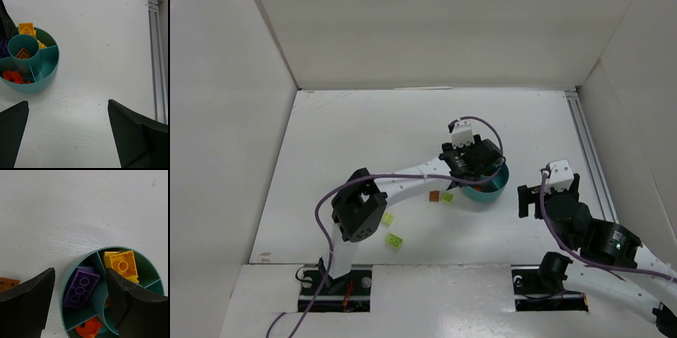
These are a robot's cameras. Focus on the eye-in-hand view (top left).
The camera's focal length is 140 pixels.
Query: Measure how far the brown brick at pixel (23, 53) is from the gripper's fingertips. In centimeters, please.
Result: 22.6 cm in a straight line.
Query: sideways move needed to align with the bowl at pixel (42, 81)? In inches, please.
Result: About 2.3 in to the left, I think.
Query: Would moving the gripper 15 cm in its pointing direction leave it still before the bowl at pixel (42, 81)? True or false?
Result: False.
